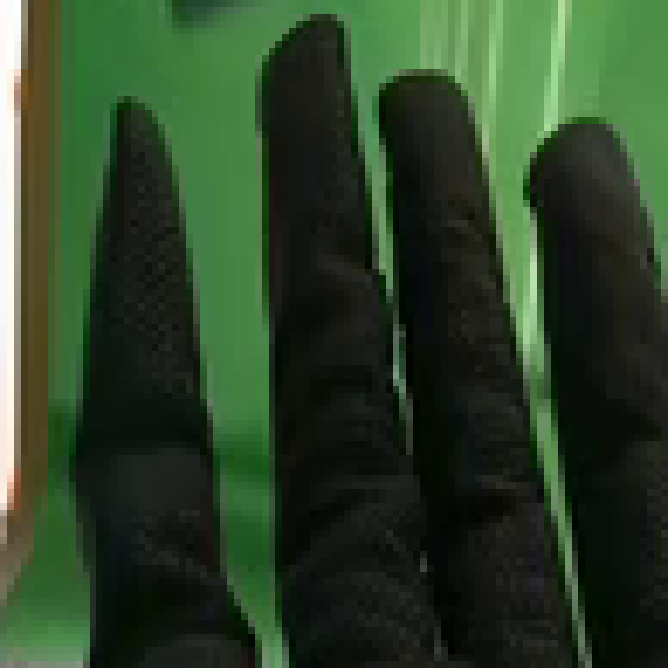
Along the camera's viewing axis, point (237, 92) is 1.34 m out.
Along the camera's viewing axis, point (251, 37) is 1.32 m out.
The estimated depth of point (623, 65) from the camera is 1.32 m.
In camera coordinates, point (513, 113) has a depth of 1.36 m.
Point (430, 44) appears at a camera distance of 1.35 m.
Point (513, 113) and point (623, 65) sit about 0.20 m from each other.
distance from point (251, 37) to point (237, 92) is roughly 0.06 m
